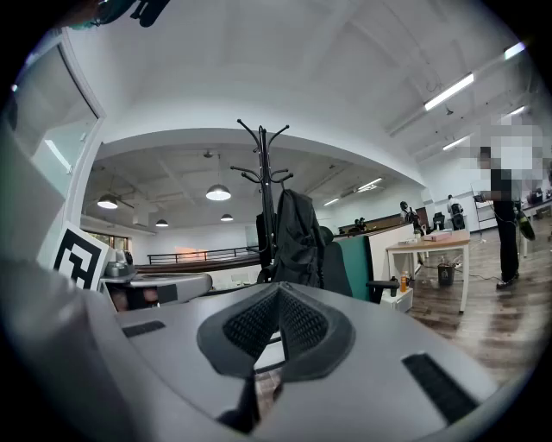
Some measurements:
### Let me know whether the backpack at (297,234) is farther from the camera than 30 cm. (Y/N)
Y

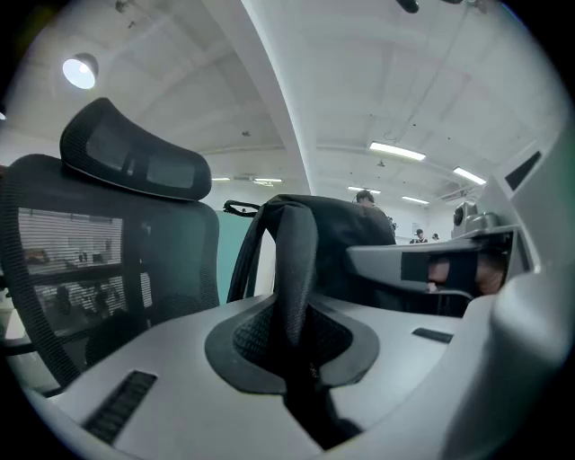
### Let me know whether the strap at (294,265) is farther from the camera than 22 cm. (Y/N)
N

